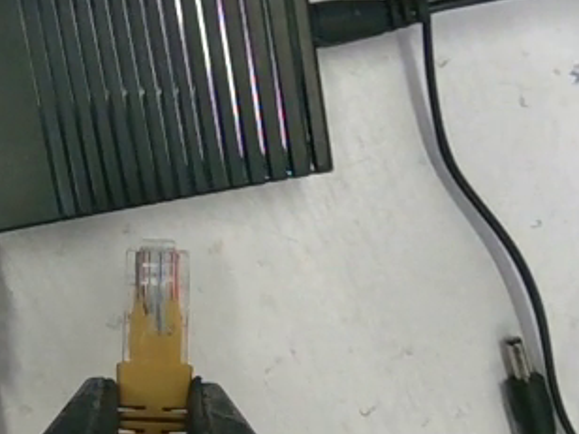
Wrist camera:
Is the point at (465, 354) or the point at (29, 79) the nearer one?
point at (29, 79)
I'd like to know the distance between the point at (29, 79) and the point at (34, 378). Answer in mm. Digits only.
66
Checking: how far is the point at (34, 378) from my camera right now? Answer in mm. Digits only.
170
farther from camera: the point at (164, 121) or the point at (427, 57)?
point at (427, 57)
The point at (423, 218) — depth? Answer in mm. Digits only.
185
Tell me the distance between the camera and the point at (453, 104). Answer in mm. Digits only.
184
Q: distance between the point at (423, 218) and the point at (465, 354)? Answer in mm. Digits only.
32
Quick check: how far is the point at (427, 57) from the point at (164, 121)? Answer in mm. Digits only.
60
